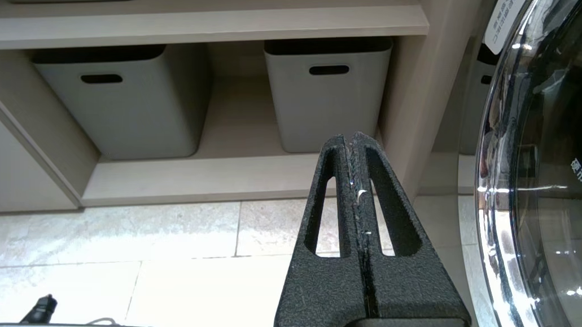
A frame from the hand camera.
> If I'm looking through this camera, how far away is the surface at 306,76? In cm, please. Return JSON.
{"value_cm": 70.2}
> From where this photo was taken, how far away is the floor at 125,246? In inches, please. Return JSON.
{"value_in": 31.5}
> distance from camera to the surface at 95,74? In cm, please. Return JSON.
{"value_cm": 69.8}
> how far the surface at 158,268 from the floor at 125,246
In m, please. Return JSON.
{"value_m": 0.098}
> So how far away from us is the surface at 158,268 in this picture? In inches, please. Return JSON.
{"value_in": 30.0}
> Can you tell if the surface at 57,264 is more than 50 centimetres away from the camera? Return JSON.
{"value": true}
